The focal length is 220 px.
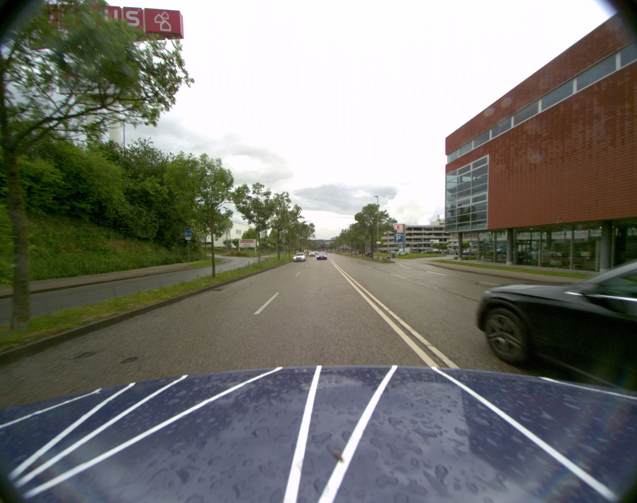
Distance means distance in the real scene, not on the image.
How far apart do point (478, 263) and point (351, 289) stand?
26.5 meters

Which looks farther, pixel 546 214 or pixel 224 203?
pixel 546 214

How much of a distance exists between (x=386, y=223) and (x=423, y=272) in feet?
74.1

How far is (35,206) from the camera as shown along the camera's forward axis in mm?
12123

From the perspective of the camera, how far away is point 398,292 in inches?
364

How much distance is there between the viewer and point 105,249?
50.1 feet

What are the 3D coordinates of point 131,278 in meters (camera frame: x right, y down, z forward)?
(-10.42, 1.34, 12.41)

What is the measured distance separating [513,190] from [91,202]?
35877mm

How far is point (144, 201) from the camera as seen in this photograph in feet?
62.6

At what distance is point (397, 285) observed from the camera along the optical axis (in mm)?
10942

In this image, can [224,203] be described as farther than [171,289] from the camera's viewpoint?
Yes

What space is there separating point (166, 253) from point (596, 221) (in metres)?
36.0

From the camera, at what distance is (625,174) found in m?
14.6

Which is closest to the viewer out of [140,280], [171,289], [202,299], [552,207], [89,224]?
[202,299]

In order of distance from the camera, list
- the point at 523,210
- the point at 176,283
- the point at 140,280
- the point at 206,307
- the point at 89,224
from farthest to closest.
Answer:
the point at 523,210 > the point at 89,224 > the point at 140,280 > the point at 176,283 > the point at 206,307

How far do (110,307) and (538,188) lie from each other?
29799mm

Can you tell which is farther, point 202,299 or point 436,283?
point 436,283

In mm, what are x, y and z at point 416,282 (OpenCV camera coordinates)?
(5356, 1561, 12351)

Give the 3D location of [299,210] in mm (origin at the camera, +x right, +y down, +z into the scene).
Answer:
(-2712, -5864, 30341)

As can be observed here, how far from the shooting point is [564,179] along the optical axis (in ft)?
58.9

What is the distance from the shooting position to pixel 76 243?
14.0m

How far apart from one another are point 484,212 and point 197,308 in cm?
3025

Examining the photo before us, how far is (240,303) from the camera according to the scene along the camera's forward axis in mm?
7604
